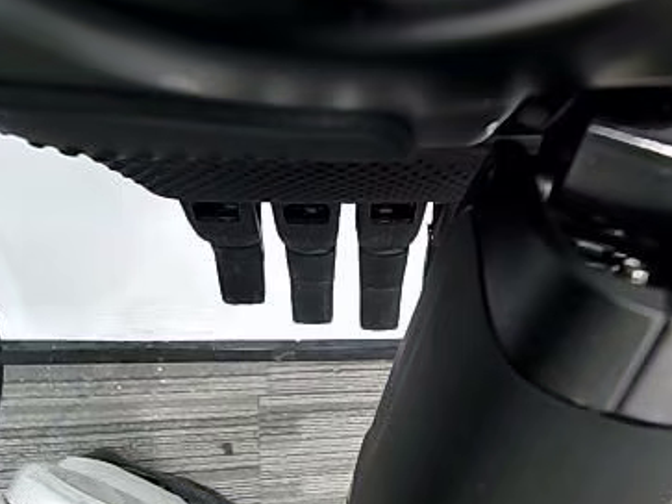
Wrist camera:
### Which is nearer in depth, point (x=313, y=427) or point (x=199, y=143)?
point (x=199, y=143)

### How far from the camera would you say point (x=302, y=453) is (mm)? Number only.
556

### Does point (x=204, y=377) or point (x=95, y=149) sit farther from the camera?
point (x=204, y=377)

### Which lies at a shorter distance from the camera: point (x=404, y=399) or point (x=62, y=421)?
point (x=404, y=399)

### Please compute the straight-line distance between point (x=204, y=377) and point (x=302, y=453). In mm, please. Number only.
126

### how far point (x=62, y=421) from point (x=404, y=399)
In mm, please. Number only.
562

